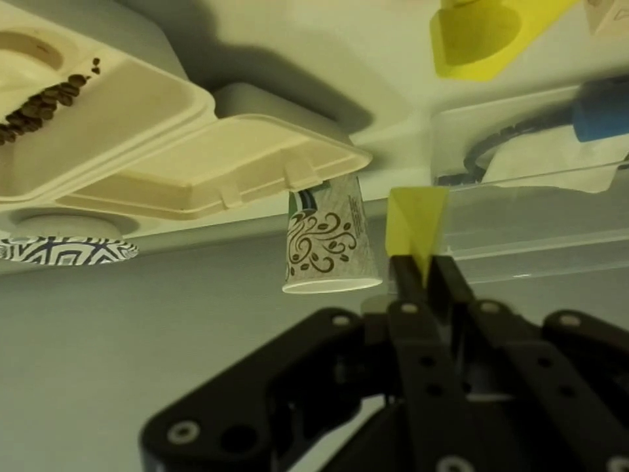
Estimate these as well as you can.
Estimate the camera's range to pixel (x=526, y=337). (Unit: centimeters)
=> roughly 10.9 cm
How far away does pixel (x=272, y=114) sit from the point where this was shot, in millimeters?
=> roughly 269 mm
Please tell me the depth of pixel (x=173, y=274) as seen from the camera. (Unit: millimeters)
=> roughly 748 mm
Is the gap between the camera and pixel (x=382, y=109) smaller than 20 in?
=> yes
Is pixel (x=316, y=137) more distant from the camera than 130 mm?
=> yes
